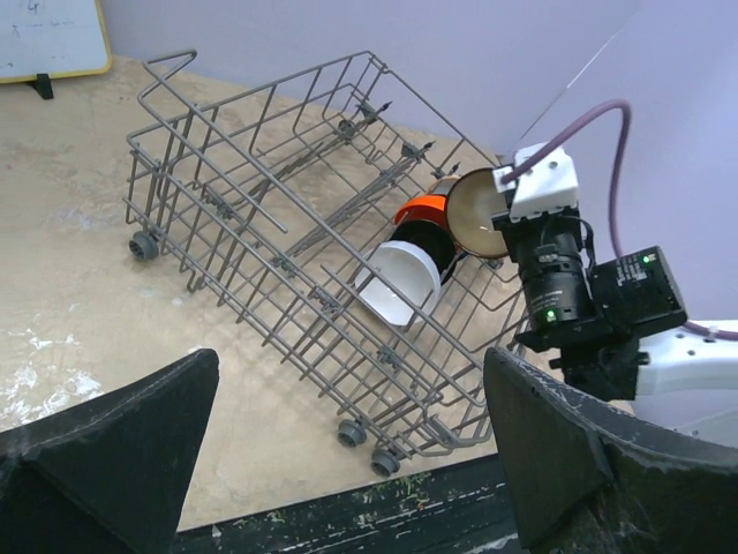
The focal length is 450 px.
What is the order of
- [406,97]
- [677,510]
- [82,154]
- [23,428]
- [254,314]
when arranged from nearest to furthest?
[677,510]
[23,428]
[254,314]
[82,154]
[406,97]

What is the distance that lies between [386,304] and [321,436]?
0.655 feet

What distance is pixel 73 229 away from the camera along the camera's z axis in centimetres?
51.8

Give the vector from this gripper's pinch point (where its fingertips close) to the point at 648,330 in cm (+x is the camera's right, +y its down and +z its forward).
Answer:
(23.3, 1.6, 21.6)

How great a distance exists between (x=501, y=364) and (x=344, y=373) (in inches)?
16.82

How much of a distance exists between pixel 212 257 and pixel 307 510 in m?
0.328

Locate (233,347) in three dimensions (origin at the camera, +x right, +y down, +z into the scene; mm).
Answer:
(-168, 80, 534)

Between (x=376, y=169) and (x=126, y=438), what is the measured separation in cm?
81.3

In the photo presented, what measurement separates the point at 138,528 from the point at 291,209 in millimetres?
630

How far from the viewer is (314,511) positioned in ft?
1.581

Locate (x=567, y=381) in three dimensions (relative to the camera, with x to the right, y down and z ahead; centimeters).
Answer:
(17.8, 9.3, 41.2)

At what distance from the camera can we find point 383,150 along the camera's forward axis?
0.912 metres

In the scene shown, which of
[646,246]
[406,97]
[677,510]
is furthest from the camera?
[406,97]

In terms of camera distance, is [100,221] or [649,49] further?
[649,49]

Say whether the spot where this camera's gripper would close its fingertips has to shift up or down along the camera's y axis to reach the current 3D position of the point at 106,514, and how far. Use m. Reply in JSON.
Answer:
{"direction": "down", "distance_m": 0.020}

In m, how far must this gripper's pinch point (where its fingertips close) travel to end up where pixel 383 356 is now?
0.456

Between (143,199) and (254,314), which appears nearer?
(254,314)

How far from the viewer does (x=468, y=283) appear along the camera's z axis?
2.652 ft

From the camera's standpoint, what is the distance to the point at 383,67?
0.807 metres

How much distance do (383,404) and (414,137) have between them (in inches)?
25.35

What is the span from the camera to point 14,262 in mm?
469

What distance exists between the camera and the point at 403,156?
929 millimetres

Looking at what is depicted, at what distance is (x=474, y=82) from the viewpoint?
96.3 cm

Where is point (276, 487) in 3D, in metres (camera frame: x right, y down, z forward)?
(-0.105, 0.219, 0.472)

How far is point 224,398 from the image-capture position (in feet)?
1.628

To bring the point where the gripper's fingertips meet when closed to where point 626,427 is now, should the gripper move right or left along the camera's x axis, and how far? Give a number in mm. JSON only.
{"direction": "right", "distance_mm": 53}

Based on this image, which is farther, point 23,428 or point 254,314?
point 254,314
